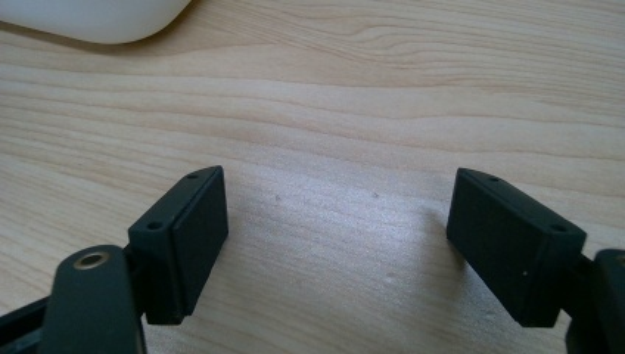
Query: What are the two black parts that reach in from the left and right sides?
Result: The gripper's fingers.
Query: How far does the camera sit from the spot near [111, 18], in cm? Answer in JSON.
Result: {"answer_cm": 14.1}
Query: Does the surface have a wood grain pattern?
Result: Yes, it does.
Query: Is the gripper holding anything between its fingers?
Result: No, there is nothing between the fingers.
